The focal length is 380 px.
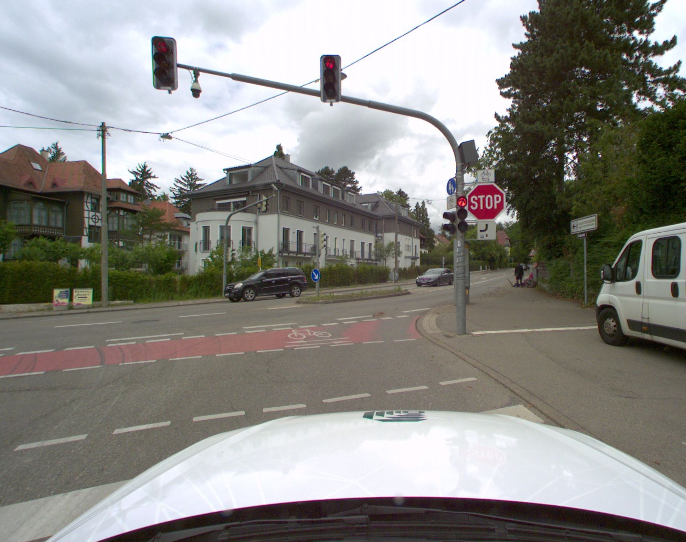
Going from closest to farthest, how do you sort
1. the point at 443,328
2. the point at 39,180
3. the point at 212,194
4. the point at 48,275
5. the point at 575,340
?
the point at 575,340 < the point at 443,328 < the point at 48,275 < the point at 212,194 < the point at 39,180

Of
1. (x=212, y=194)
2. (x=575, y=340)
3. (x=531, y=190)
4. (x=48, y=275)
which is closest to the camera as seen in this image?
(x=575, y=340)

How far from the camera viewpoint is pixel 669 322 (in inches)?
202

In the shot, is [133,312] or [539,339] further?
[133,312]

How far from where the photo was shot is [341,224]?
152ft

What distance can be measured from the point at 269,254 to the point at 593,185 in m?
26.4

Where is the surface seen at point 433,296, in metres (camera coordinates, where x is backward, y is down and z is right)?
(-19.86, 1.36, 4.93)

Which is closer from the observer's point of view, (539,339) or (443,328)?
(539,339)

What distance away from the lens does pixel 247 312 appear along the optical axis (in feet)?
47.6

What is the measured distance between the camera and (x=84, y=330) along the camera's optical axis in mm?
11486

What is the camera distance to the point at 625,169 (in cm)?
1108

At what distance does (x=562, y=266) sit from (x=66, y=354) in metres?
16.8

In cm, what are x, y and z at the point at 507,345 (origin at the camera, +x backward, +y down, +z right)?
(-798, 162, 367)

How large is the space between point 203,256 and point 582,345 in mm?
35223

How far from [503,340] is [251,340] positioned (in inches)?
214

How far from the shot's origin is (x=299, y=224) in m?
39.4

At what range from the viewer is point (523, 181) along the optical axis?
56.9ft

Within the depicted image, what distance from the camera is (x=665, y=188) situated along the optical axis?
858 cm

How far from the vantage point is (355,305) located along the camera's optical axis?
15850 millimetres

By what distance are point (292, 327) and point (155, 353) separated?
3.50 meters

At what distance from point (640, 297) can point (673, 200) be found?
4623 millimetres

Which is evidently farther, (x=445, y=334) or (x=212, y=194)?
(x=212, y=194)

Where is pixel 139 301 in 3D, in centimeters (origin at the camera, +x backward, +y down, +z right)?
(-2432, 180, -1194)
